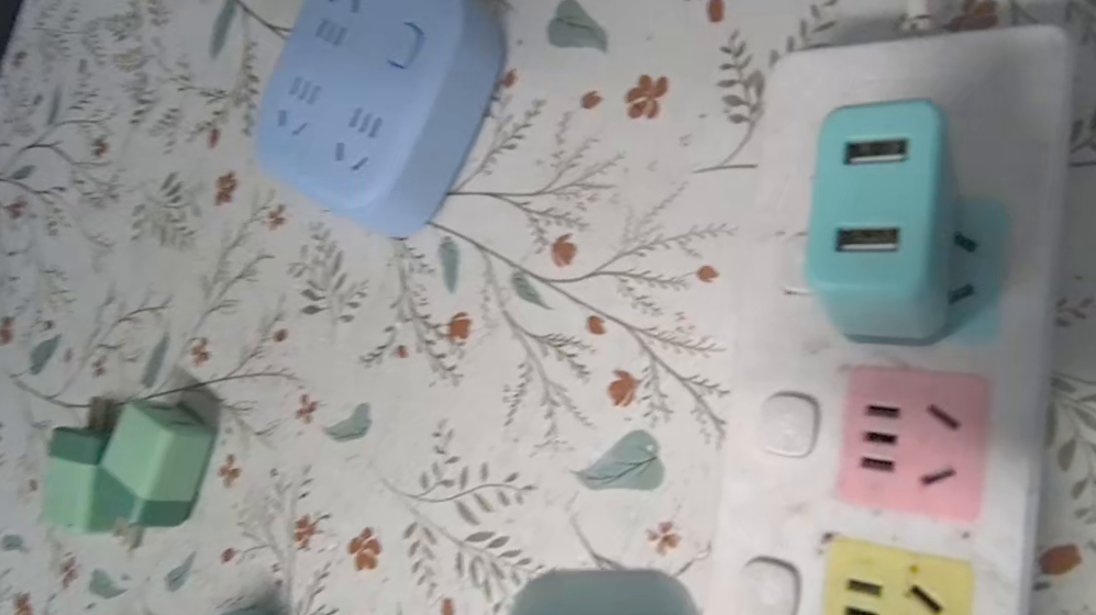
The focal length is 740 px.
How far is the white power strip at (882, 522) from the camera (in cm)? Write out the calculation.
Physical size ≈ 7.7 cm
Endpoints: (719, 510), (1037, 534)
Size in the image = sqrt((1037 - 719)^2 + (534 - 510)^2) = 319 px
Depth = focal length * physical size / size in the image = 740 * 7.7 / 319 = 17.9 cm
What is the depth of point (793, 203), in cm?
20.9
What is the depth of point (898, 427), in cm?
18.8
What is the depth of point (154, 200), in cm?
40.7
